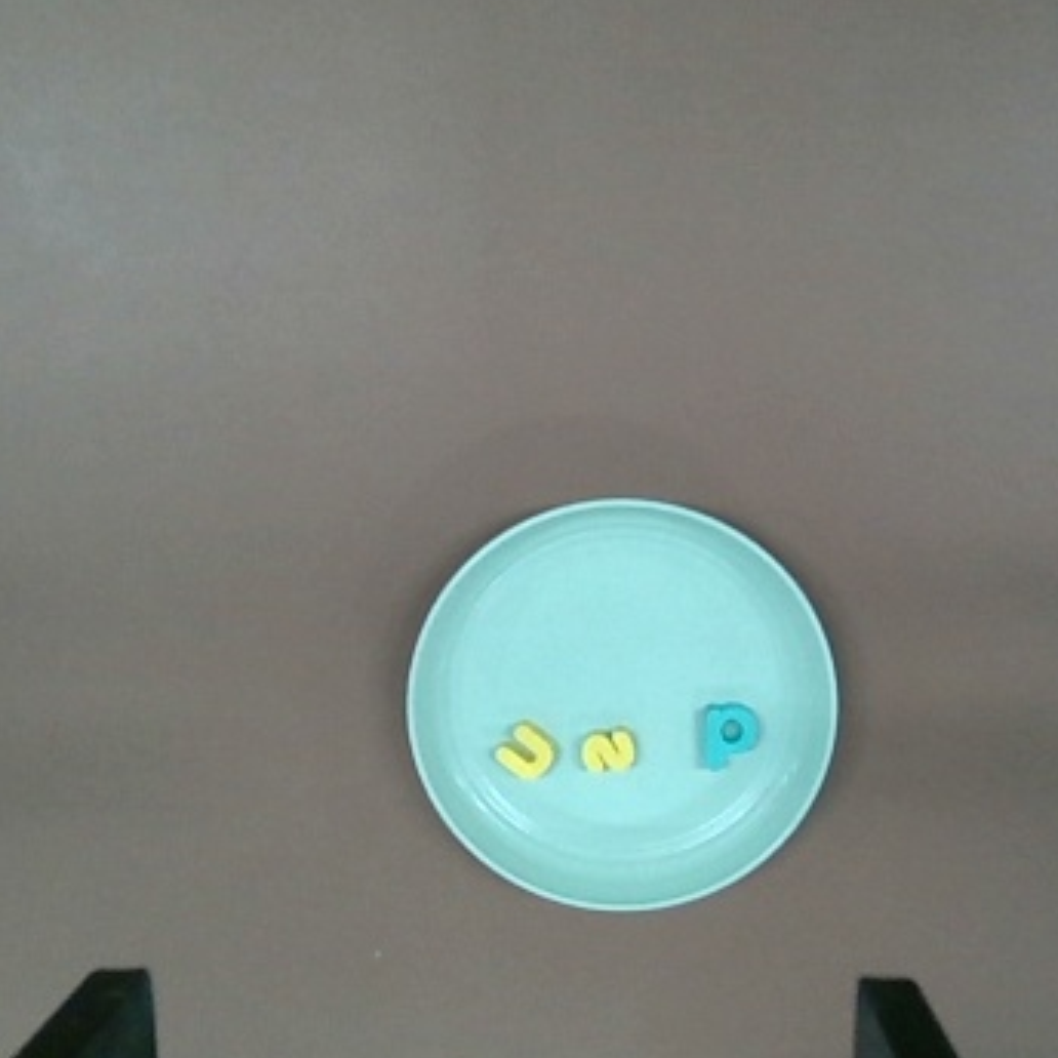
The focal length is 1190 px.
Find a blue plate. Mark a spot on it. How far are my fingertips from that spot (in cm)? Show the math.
Where the fingertips would meet: at (516, 1004), depth ≈ 16.4 cm
Blue plate: at (625, 702), depth ≈ 57.1 cm
Ahead = object depth - fingertip depth = 57.1 - 16.4 = 40.7 cm
Right of the fingertips ≈ 2.6 cm
Down from the fingertips ≈ 0.3 cm
Total distance = sqrt(ahead^2 + right^2 + down^2) = sqrt(40.7^2 + 2.6^2 + 0.3^2) = 40.8 cm
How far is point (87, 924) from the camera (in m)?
0.61
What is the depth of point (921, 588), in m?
0.56
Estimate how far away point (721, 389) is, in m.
0.54
